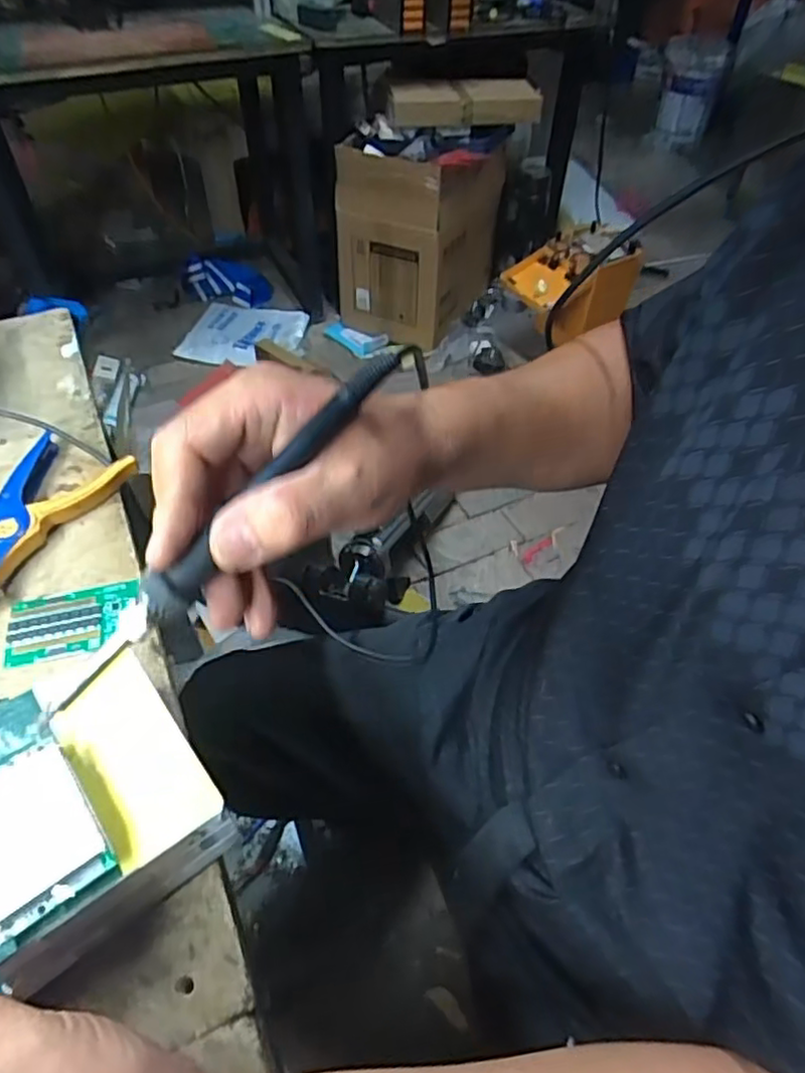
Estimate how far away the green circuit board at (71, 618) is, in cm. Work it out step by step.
Endpoints: (8, 622), (137, 597)
True size ≈ 9.1 cm
Size in the image = sqrt((137 - 8)^2 + (622 - 597)^2) = 131 px
Focal length ≈ 660 px
Distance = focal length * true size / size in the image = 660 * 9.1 / 131 = 45.8 cm
